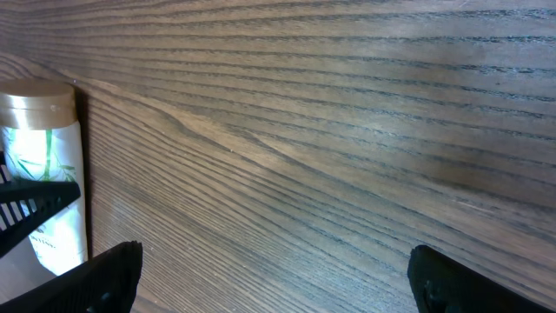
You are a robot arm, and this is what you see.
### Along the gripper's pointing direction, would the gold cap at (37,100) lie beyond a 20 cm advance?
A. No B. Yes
A

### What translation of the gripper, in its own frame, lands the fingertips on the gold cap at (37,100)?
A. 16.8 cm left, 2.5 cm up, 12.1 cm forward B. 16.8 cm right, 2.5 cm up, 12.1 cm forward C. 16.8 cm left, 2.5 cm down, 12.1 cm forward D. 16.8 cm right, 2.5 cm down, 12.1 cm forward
A

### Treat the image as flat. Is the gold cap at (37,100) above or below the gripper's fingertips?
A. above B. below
A

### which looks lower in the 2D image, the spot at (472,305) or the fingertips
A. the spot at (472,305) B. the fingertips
A

